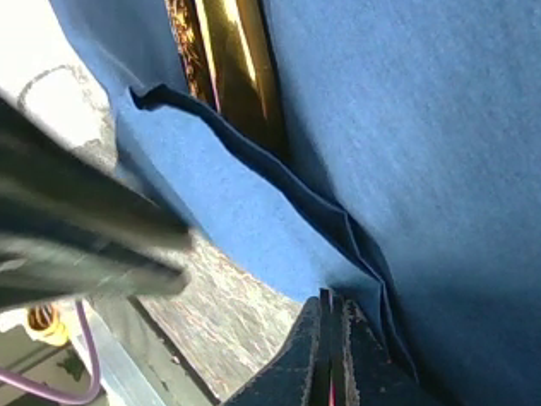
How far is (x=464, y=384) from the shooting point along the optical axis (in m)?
0.119

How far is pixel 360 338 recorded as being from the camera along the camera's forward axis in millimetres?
116

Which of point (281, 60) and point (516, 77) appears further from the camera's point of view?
point (281, 60)

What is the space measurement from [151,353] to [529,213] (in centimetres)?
38.0

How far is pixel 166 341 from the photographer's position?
38.4cm

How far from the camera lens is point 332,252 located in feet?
0.415

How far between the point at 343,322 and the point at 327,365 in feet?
0.063

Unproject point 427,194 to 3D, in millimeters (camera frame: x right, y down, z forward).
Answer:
(25, -1, 103)

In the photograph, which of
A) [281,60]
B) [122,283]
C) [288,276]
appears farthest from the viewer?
[122,283]

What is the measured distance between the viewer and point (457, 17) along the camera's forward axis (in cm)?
8.2

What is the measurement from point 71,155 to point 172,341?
8.12 inches

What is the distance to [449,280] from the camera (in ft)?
0.356

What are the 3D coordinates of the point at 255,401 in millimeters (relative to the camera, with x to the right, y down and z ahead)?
(-2, 26, 89)

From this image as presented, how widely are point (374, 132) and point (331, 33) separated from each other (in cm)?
1.7

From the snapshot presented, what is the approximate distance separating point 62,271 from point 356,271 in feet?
0.266

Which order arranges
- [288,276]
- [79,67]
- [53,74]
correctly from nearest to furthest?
[288,276] < [79,67] < [53,74]

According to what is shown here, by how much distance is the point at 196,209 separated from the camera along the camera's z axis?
0.168 metres

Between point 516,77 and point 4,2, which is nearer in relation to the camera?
point 516,77

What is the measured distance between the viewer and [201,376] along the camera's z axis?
1.134 ft

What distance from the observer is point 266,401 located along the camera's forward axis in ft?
0.291

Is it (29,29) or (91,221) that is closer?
(91,221)

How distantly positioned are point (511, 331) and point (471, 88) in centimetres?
4.0

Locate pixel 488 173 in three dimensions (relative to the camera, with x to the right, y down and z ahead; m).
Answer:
(0.030, -0.004, 0.090)
